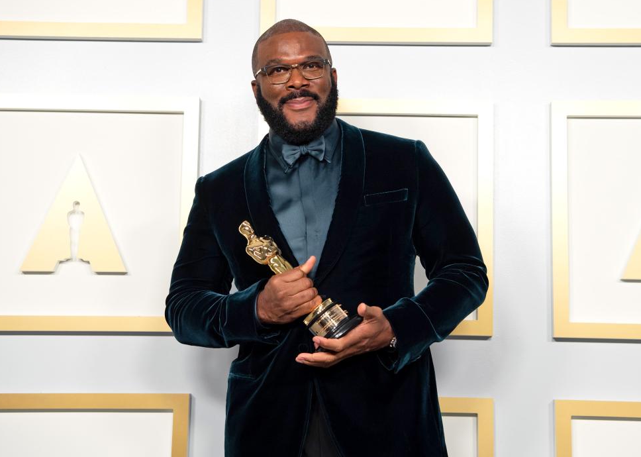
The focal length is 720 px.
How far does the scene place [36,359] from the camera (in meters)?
2.40

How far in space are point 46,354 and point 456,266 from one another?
149cm

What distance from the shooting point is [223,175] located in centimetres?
183

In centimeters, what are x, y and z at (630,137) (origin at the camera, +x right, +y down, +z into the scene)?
(103, -30, 240)

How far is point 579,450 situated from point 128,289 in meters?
1.57

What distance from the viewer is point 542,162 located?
7.88ft

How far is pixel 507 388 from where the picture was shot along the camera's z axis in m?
2.34

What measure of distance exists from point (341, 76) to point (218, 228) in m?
0.91

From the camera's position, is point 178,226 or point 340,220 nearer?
point 340,220

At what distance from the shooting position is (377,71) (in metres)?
2.44

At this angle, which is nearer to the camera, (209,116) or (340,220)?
(340,220)

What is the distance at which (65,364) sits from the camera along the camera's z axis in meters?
2.40

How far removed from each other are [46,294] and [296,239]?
1.19m

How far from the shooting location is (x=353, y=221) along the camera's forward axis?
1600mm

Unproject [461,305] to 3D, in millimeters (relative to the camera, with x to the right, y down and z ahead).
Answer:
(303, 166, 1548)

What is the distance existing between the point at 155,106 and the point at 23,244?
646mm

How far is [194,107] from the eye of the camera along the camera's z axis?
242 centimetres

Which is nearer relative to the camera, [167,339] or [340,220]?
[340,220]

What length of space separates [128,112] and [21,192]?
1.49 feet

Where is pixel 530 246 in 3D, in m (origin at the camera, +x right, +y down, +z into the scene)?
(0.69, 0.06, 2.39)

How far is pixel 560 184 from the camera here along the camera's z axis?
2.38 metres
